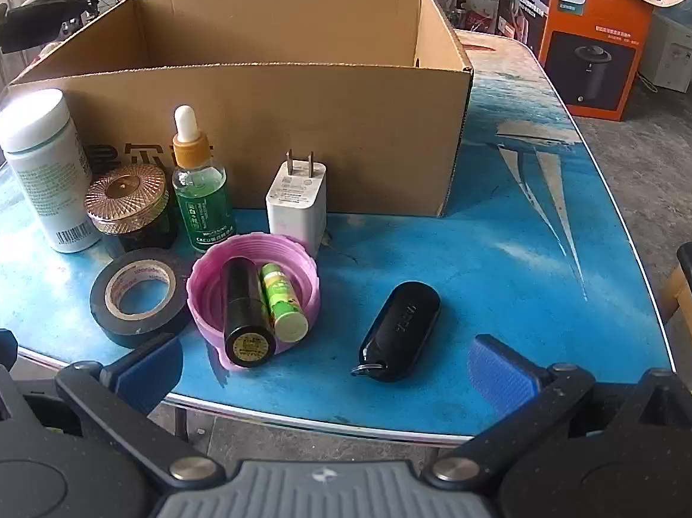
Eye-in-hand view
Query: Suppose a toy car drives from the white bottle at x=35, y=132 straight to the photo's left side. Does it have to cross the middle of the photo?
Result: no
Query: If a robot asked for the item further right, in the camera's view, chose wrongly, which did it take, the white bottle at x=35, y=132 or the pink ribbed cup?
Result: the white bottle
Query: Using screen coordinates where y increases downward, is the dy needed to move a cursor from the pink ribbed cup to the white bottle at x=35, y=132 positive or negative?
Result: negative
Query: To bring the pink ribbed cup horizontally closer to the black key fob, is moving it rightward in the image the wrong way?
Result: no
